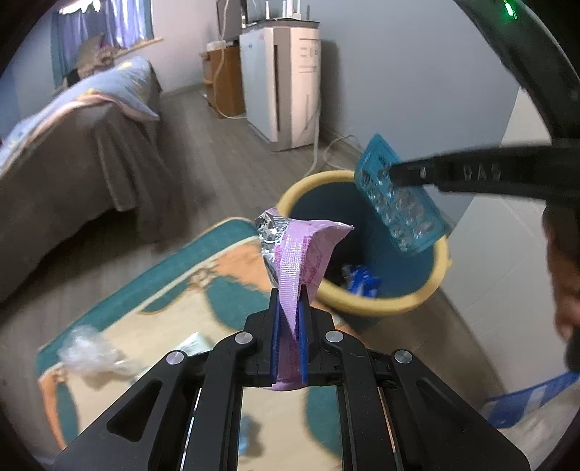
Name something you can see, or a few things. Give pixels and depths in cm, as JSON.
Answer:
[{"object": "bin", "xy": [377, 309], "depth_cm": 21.3}, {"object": "crumpled pink foil wrapper", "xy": [300, 249], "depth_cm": 11.3}, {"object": "blue packet", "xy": [360, 284], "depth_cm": 44.7}, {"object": "teal blister pack", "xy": [398, 202], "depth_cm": 16.1}]

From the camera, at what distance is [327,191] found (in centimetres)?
37.6

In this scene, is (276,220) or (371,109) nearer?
(276,220)

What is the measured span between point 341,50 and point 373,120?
1.081ft

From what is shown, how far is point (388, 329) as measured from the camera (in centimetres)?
44.8

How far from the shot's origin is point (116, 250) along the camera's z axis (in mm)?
590

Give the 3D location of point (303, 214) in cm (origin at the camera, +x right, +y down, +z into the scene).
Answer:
(2.1, -3.9, 35.5)

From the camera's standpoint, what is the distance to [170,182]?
27.48 inches

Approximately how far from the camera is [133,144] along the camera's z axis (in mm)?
476

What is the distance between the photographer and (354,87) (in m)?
0.690

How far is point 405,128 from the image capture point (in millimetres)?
593

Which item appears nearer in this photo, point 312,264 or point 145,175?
point 312,264

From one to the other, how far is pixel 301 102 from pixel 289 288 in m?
0.922

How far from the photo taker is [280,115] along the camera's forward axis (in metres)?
0.817

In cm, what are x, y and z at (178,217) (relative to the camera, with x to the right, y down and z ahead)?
(-37.5, -7.2, 68.2)

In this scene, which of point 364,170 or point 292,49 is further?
point 292,49

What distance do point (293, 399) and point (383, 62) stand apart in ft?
2.852

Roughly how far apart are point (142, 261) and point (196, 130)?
97.0 cm
